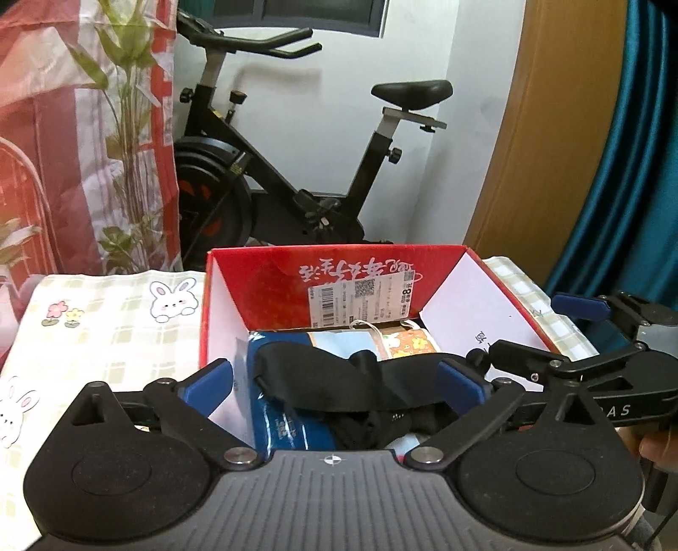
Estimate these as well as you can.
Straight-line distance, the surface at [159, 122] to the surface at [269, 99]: 51.5 centimeters.
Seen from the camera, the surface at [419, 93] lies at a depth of 75.3 centimeters.
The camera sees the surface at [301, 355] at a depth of 26.7 centimeters.
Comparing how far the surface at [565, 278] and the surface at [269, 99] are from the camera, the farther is the surface at [269, 99].
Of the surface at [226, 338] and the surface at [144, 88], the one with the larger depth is the surface at [144, 88].
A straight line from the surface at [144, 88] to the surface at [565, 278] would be 125.5 centimeters long.
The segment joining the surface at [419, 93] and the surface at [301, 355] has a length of 82.2 centimeters.
